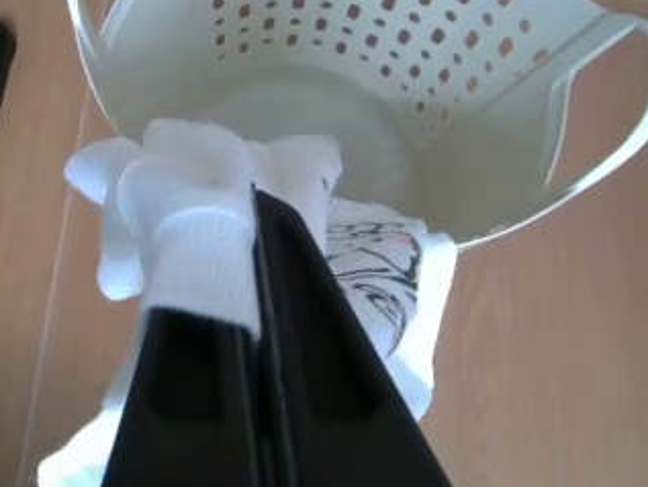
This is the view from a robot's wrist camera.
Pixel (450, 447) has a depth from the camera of 82.6 centimetres.
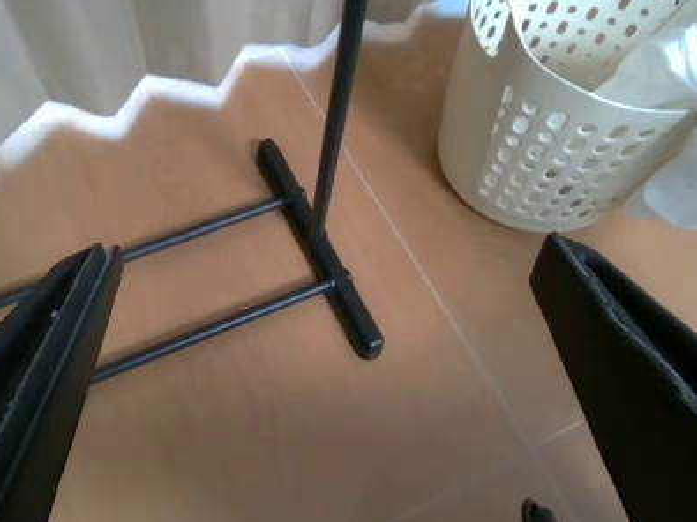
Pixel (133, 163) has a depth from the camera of 98.0 centimetres.
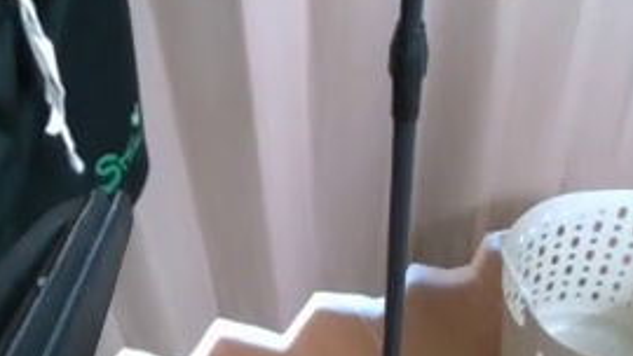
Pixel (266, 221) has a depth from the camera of 130.0 centimetres.
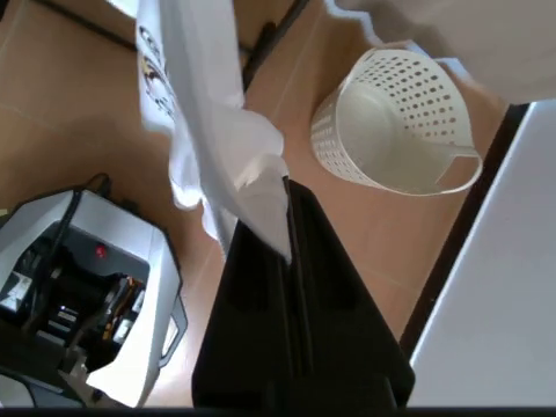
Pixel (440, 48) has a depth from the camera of 138.5 centimetres.
